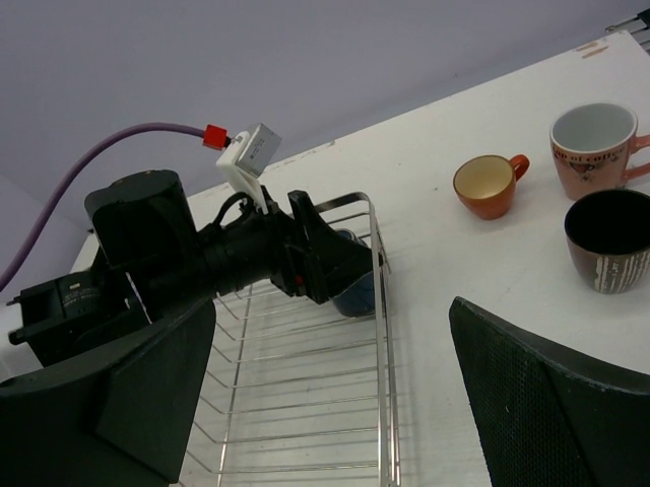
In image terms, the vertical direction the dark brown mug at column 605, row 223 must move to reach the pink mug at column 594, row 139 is up.
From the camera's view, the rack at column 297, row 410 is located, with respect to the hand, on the left.
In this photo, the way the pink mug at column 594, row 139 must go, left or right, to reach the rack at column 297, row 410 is left.
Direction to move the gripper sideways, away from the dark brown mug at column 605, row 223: left.
